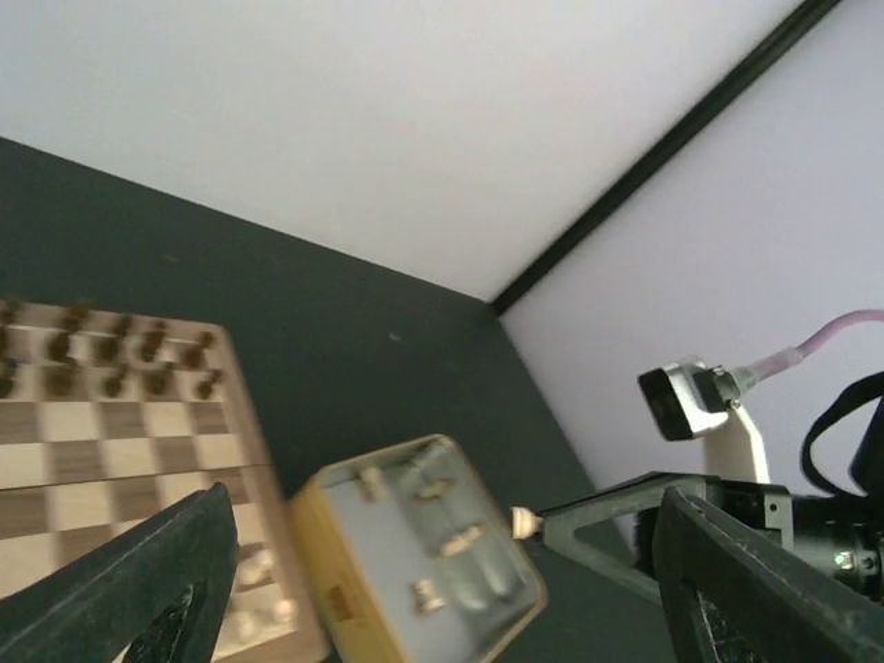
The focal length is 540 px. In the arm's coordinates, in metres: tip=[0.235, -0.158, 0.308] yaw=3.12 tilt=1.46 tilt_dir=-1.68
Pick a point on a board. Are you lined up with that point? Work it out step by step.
Board: at (93, 462)
Going straight down, the gripper lands: below the picture
Offset right in the picture ~ -0.059 m
Offset up in the picture ~ 0.171 m
Picture right, in the arm's axes = (cos(yaw), sin(yaw)) = (cos(3.12), sin(3.12)) = (-1.000, 0.022)
Picture up, in the arm's axes = (-sin(yaw), cos(yaw)) = (-0.022, -1.000)
Move = offset right * picture right + offset up * picture up = -0.059 * (-1.000, 0.022) + 0.171 * (-0.022, -1.000) = (0.055, -0.172) m
New position = tip + move = (0.235, -0.158) + (0.055, -0.172) = (0.290, -0.330) m
Distance to move = sqrt(0.055**2 + (-0.172)**2) = 0.181 m
Lined up (within 0.02 m)? 0.181 >= 0.02, so no
